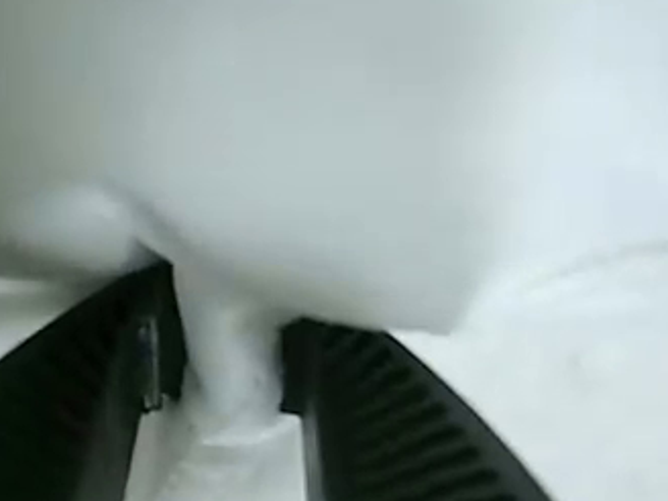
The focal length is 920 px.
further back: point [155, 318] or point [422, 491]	point [155, 318]
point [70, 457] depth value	96 mm
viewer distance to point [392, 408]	106 mm
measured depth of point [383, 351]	117 mm
